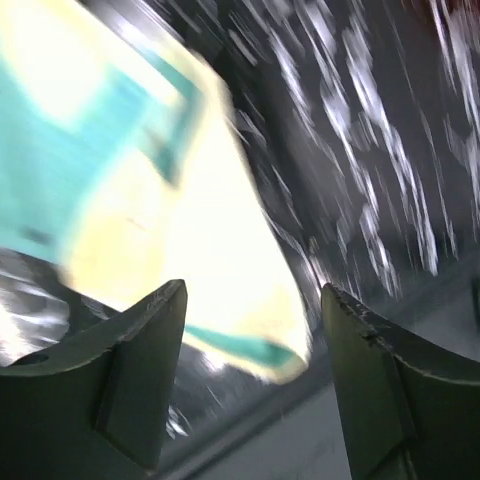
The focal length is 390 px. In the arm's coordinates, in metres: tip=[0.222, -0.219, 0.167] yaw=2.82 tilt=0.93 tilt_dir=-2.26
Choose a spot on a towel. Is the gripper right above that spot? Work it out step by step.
Towel: at (91, 159)
Where the gripper would land: (164, 263)
Gap right in the image ≈ -0.050 m
Gap up in the image ≈ 0.072 m
Image right, in the arm's axes = (cos(yaw), sin(yaw)) = (cos(2.82), sin(2.82)) = (-0.949, 0.316)
Image up, in the arm's axes = (-sin(yaw), cos(yaw)) = (-0.316, -0.949)
Move = gap right × image right + gap up × image up = -0.050 × (-0.949, 0.316) + 0.072 × (-0.316, -0.949) = (0.025, -0.084) m
Goal = tip + move = (0.222, -0.219) + (0.025, -0.084) = (0.247, -0.303) m
Distance to move = √(0.025² + (-0.084)²) = 0.088 m
Lined up (within 0.02 m)? 0.088 ≥ 0.02, so no
